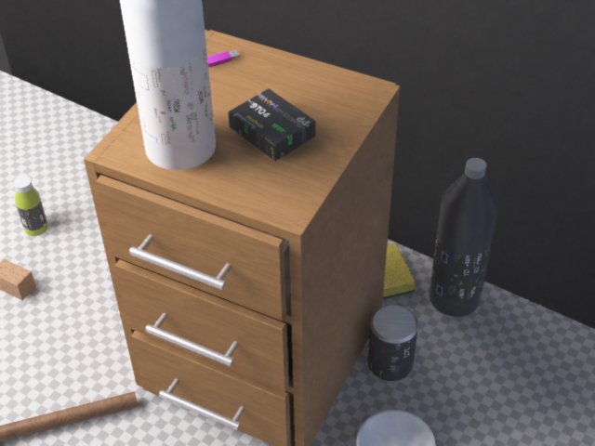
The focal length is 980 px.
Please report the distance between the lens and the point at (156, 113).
~1.13 m.
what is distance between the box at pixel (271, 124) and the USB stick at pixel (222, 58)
~0.18 m.
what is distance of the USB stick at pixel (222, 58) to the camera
~1.33 m.
